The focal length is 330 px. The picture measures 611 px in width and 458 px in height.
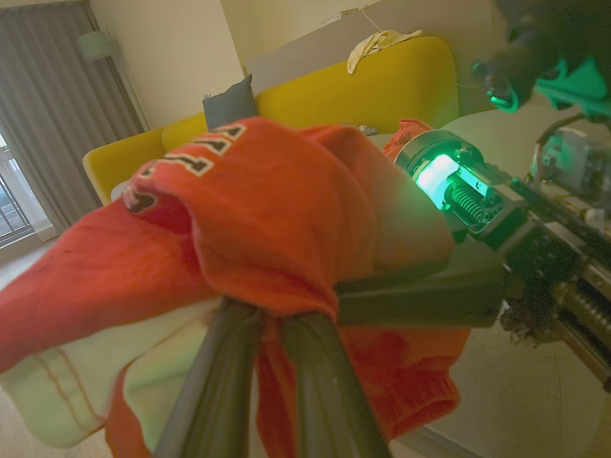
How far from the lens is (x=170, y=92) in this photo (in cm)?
304.4

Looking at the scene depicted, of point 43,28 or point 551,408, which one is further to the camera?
point 43,28

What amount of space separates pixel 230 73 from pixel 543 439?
2.635 m

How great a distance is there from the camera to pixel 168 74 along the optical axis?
294.6 centimetres

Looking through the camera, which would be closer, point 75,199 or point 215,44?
point 215,44

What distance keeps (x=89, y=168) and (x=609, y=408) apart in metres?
3.128

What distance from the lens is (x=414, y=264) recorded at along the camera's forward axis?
11.2 cm

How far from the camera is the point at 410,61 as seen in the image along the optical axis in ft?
4.374

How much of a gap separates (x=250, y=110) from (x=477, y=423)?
1.790 metres

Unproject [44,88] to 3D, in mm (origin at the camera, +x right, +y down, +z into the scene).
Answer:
(-2506, -1356, 2934)

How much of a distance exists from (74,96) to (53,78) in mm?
233

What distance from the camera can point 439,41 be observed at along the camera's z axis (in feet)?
4.535

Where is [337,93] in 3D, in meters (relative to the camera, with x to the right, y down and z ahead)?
(0.148, -0.634, 1.555)

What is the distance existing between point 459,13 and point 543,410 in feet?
4.959

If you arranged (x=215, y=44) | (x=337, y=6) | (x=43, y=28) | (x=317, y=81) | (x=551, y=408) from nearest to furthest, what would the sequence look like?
1. (x=551, y=408)
2. (x=317, y=81)
3. (x=337, y=6)
4. (x=215, y=44)
5. (x=43, y=28)

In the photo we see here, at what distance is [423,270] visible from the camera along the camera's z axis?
11.3cm

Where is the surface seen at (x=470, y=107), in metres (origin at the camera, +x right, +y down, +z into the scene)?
(0.721, -0.536, 1.490)

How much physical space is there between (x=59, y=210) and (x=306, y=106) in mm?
2840

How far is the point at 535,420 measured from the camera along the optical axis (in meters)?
0.401

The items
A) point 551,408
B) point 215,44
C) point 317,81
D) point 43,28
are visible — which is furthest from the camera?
point 43,28

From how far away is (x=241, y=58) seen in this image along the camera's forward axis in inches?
93.02

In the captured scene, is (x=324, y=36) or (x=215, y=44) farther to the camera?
(x=215, y=44)

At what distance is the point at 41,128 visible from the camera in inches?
115.29
